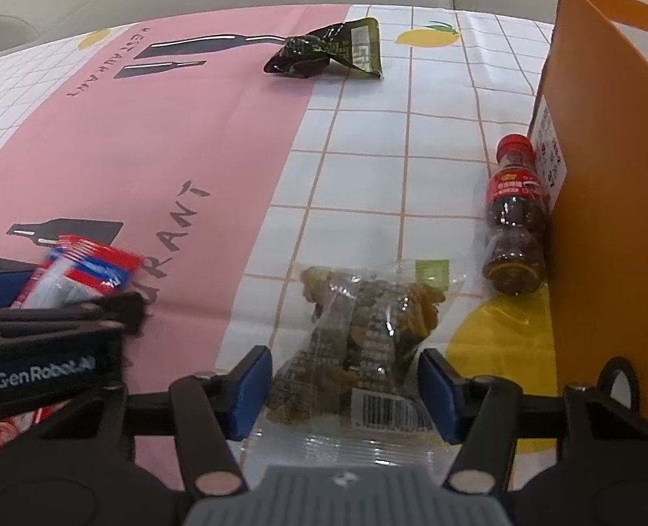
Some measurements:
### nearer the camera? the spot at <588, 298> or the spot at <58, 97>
spot at <588, 298>

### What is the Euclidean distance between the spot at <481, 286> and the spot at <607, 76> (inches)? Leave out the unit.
4.3

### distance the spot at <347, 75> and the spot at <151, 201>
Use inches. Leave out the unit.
7.1

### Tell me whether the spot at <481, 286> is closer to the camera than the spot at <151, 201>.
yes

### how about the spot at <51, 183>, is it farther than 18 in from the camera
no

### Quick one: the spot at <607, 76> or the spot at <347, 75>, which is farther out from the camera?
spot at <347, 75>

